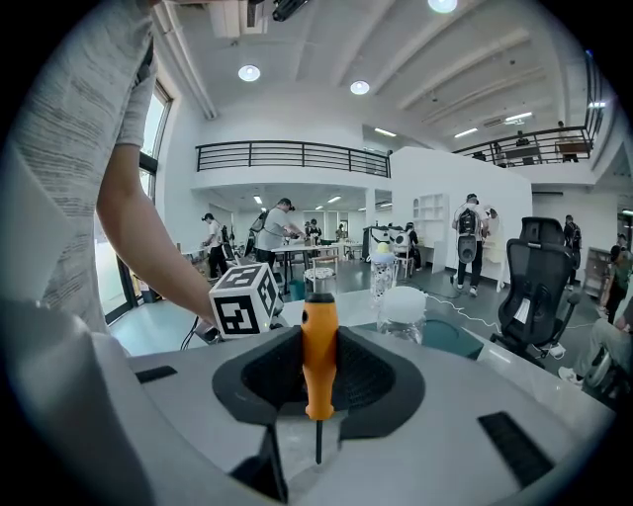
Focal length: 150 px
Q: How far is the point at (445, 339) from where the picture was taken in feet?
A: Close to 0.7 ft.
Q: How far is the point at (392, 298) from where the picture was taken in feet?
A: Close to 0.7 ft.
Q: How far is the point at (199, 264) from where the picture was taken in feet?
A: Close to 8.4 ft.
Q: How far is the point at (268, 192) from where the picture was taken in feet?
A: Close to 13.4 ft.
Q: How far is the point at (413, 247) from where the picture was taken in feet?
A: Close to 9.8 ft.
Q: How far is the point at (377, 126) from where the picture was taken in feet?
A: Close to 12.9 ft.
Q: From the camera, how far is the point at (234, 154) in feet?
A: It's 10.4 ft away.
